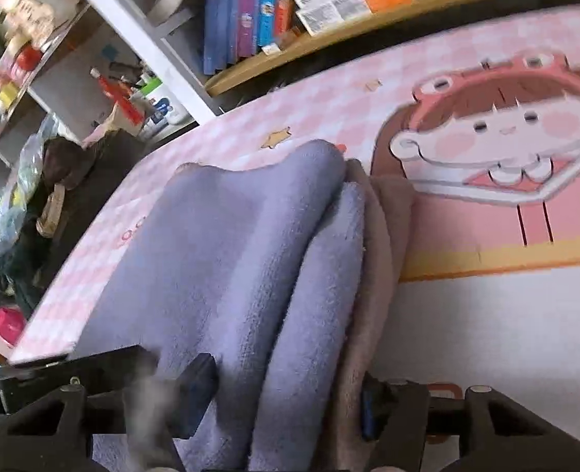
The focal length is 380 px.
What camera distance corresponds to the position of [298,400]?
0.10m

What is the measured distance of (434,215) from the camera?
205 mm

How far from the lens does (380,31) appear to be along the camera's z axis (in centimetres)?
45.9

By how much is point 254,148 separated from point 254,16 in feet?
0.87

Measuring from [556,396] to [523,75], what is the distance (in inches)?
9.79

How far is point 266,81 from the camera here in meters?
0.57

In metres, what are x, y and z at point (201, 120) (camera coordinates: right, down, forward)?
(-0.142, -0.189, 0.597)

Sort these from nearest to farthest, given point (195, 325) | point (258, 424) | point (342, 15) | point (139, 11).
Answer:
point (258, 424) < point (195, 325) < point (342, 15) < point (139, 11)

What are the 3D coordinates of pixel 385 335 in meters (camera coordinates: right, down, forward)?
(0.045, 0.045, 0.170)

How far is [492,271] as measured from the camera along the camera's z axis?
16.1 cm

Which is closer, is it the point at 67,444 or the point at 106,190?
the point at 67,444

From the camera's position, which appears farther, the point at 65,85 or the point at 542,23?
the point at 65,85

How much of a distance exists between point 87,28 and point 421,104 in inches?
31.10

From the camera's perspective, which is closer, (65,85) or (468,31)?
(468,31)

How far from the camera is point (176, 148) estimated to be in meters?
0.59

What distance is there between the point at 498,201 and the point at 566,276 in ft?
0.20

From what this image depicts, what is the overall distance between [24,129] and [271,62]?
3.162ft

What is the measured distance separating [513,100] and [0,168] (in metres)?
1.46

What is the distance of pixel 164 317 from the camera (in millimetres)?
160

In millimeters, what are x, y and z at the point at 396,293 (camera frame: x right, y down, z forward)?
(52, 27, 183)

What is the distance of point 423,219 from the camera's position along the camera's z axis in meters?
0.21

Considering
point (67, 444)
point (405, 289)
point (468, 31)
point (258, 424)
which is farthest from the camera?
point (468, 31)

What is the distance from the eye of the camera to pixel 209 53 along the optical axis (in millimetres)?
590
